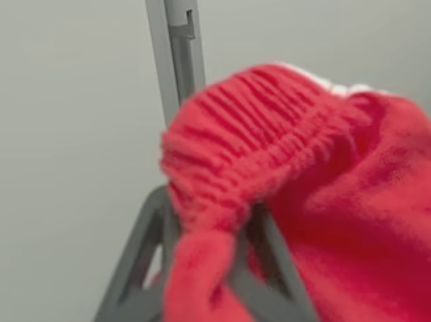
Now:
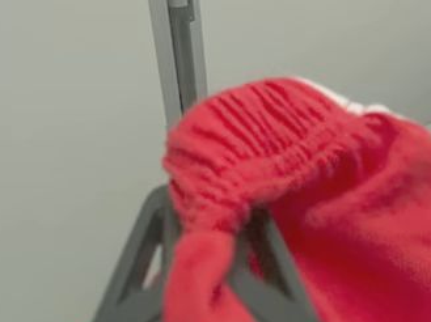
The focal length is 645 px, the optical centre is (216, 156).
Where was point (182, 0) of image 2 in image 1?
[182, 19]
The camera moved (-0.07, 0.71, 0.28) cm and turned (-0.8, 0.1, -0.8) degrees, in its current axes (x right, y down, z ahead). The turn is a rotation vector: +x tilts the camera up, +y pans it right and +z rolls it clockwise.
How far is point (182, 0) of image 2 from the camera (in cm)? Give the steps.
Match in image 1: (182, 19)
Lens distortion: small
With the camera's turn undone = (182, 19) rotated by (0.8, -0.1, 0.8) degrees = (183, 9)
Disparity in y = 9 - 0 = 9 px, too small to triangulate
Depth by eye ≈ 72.8 cm
